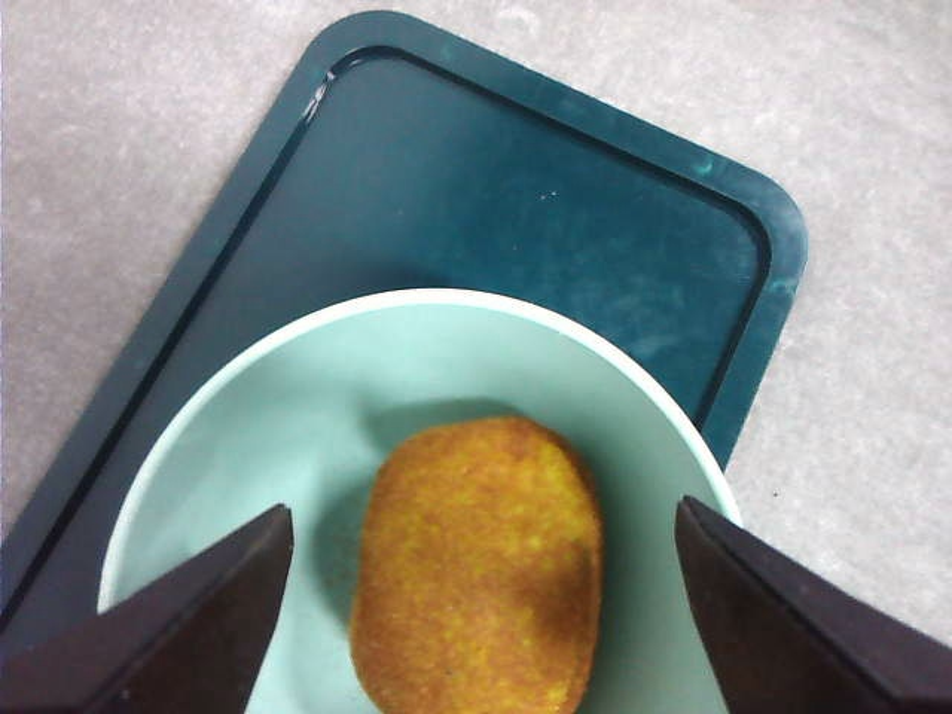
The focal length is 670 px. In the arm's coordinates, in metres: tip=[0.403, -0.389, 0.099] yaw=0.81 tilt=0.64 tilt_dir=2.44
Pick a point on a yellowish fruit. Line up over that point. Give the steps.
Yellowish fruit: pixel (479, 567)
Going straight down, the gripper lands at: (496, 525)
Gap right in the image ≈ -0.004 m
Gap up in the image ≈ -0.009 m
Image right, in the arm's axes = (cos(yaw), sin(yaw)) = (cos(0.81), sin(0.81)) = (0.689, 0.724)
Image up, in the arm's axes = (-sin(yaw), cos(yaw)) = (-0.724, 0.689)
Move = gap right · image right + gap up · image up = -0.004 · (0.689, 0.724) + (-0.009) · (-0.724, 0.689) = (0.004, -0.009) m
Target = tip + move = (0.403, -0.389) + (0.004, -0.009) = (0.407, -0.398) m
Distance to move = √(0.004² + (-0.009)²) = 0.010 m
Lined up before the move (within 0.02 m)? 0.010 < 0.02, so yes
